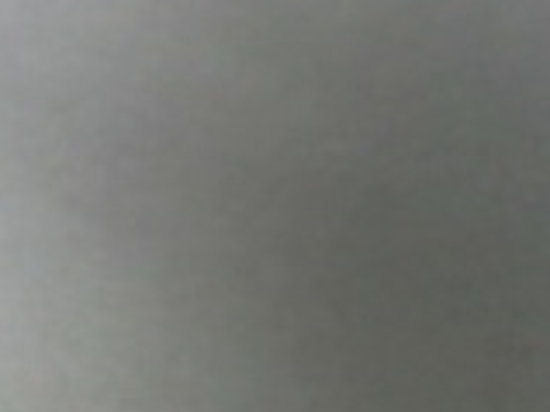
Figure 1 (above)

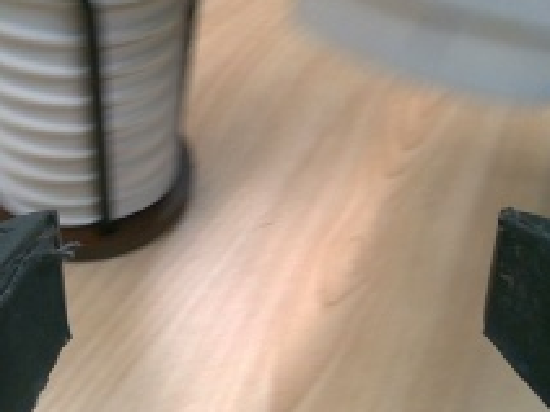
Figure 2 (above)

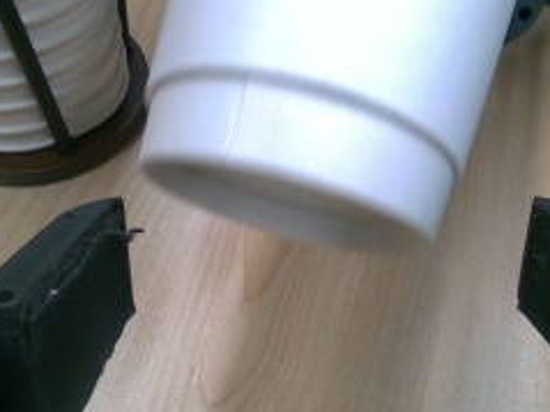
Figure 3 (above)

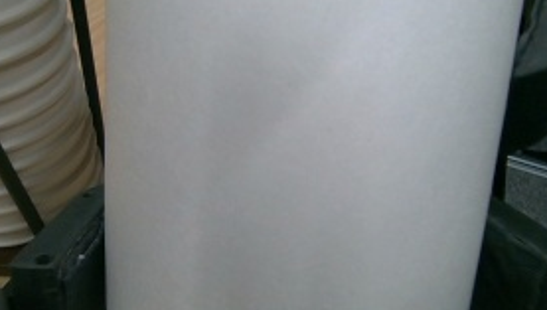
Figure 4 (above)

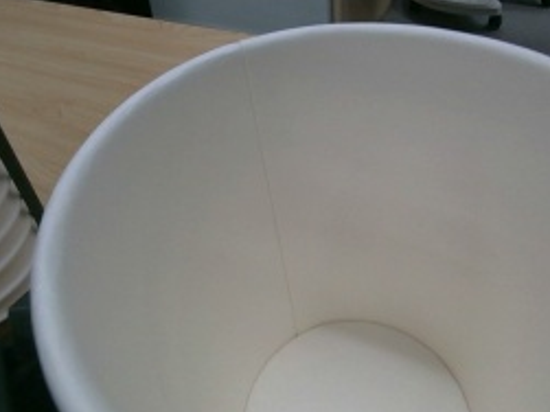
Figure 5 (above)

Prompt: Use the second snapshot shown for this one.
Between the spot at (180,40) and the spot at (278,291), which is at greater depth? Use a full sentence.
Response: Of the spot at (180,40) and the spot at (278,291), the one with the larger depth is the spot at (278,291).

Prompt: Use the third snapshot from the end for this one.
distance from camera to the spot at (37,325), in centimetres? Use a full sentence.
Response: The z-distance from the camera to the spot at (37,325) is 6.4 cm.

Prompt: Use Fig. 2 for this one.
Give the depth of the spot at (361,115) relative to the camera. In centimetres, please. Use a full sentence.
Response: Measured from the camera, the spot at (361,115) is 34.6 cm away.

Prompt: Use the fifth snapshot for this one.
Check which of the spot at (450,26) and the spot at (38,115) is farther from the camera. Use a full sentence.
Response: Depth comparison of the spot at (450,26) and the spot at (38,115): the farther is the spot at (450,26).

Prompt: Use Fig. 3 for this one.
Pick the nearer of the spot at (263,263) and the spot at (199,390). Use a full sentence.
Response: When the spot at (263,263) and the spot at (199,390) are compared by distance to the camera, the closer is the spot at (199,390).

